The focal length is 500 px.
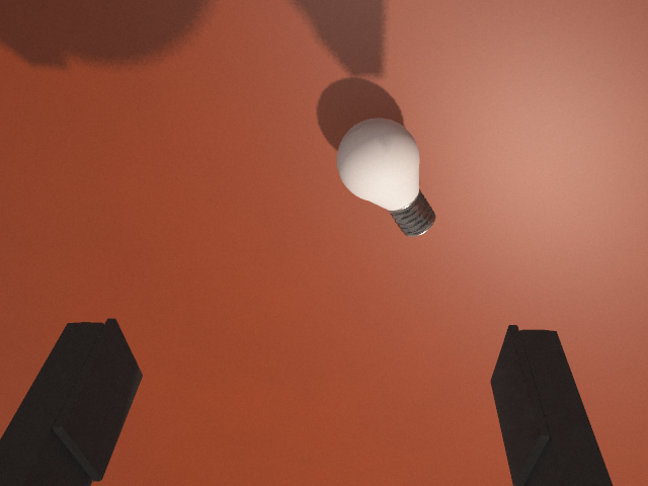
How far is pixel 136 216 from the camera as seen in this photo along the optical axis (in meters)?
0.207

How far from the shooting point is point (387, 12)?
5.88 inches

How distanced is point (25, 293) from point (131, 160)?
0.330 ft

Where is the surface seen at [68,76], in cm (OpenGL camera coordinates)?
(-8.5, 5.6, -17.2)

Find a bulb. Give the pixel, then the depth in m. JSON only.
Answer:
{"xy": [386, 172], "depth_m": 0.153}

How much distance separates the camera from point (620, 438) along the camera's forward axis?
0.929 feet

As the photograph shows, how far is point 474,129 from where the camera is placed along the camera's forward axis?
0.170 meters

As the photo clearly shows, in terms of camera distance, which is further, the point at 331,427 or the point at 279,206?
the point at 331,427

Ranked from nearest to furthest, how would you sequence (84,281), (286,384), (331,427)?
(84,281) → (286,384) → (331,427)

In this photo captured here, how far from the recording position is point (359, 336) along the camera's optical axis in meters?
0.243

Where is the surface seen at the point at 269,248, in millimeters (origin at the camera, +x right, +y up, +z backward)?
(-23, -2, -212)

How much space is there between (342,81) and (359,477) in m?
0.271

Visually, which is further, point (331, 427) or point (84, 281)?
point (331, 427)

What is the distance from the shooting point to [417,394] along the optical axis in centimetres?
27.0

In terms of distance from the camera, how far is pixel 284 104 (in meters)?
0.171

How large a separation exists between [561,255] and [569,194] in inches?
1.20

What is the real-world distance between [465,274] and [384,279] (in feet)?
0.116

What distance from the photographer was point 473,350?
0.799ft
